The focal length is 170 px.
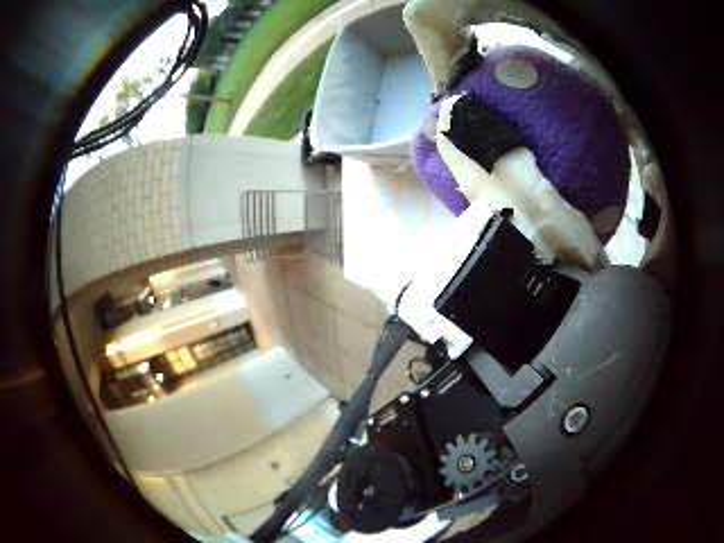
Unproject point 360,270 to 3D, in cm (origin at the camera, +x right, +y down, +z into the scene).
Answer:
(0.4, 0.9, 45.4)

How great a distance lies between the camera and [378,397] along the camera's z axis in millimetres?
1786

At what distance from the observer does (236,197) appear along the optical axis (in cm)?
100.6

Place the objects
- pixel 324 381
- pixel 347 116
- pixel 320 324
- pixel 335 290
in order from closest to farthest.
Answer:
pixel 347 116 < pixel 335 290 < pixel 320 324 < pixel 324 381

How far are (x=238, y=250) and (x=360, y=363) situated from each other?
5.662 ft

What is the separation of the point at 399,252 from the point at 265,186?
127.3 centimetres

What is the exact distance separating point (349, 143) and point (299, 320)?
8.974ft

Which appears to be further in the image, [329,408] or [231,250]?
[329,408]

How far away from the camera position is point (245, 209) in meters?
1.036

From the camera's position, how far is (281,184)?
1.244 m

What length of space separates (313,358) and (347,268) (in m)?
2.801

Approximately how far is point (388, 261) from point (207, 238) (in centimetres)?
121.2

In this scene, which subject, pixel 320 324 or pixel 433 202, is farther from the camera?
pixel 320 324

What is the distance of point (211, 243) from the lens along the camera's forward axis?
927 millimetres

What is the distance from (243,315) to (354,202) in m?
5.806

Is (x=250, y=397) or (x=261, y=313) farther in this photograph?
(x=261, y=313)

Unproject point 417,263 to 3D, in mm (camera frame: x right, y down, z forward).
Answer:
(120, -7, 346)

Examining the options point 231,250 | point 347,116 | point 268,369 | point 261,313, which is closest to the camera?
point 347,116

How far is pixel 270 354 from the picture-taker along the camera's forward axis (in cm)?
362.1

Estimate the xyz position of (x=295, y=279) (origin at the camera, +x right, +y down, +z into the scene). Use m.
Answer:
(-0.929, 0.178, 2.397)

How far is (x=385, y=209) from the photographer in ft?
1.201

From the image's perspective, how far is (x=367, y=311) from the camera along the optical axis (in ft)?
5.165

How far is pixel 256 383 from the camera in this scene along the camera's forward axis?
2811 mm
